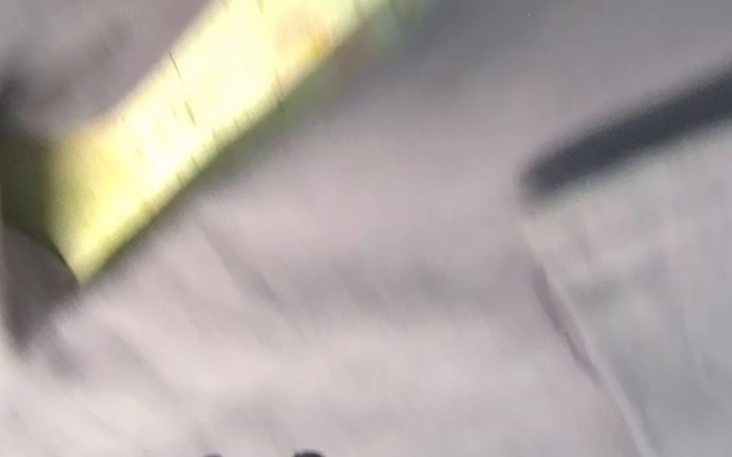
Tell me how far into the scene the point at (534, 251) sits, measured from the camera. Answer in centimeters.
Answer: 17.4 cm
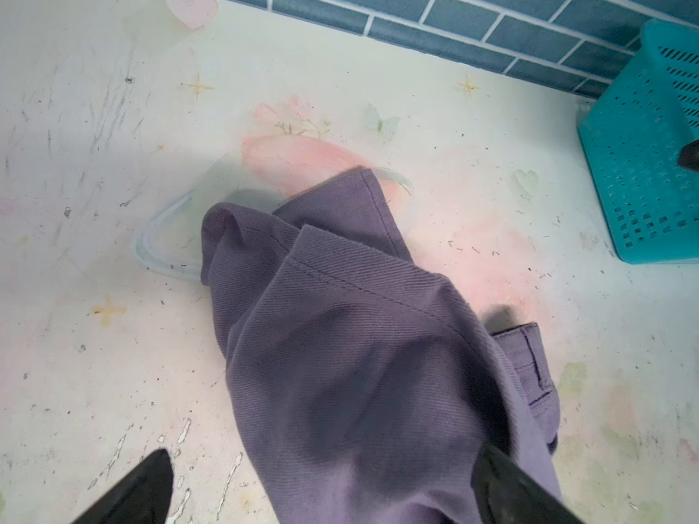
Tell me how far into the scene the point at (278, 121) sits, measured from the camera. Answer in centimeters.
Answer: 30.7 cm
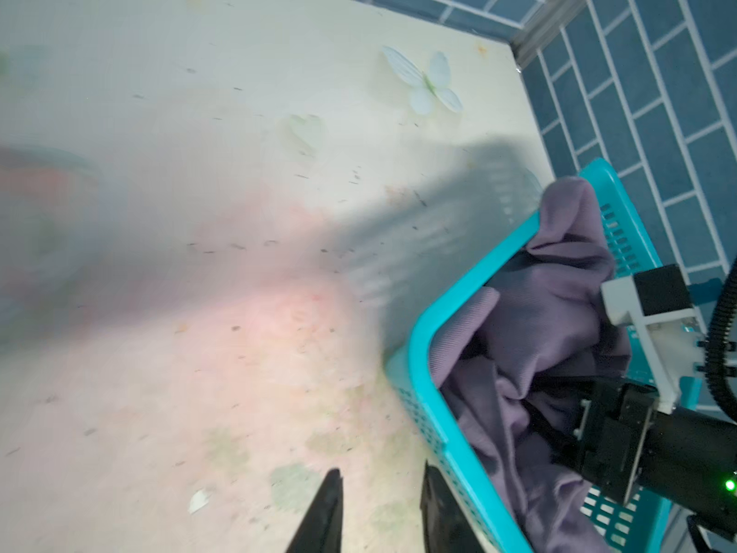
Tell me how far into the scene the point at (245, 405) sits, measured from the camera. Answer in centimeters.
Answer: 21.7 cm
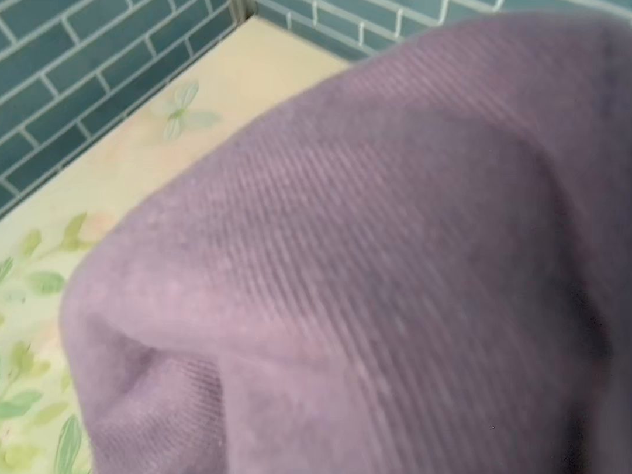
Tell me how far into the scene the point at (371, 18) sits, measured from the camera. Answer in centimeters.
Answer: 55.1 cm
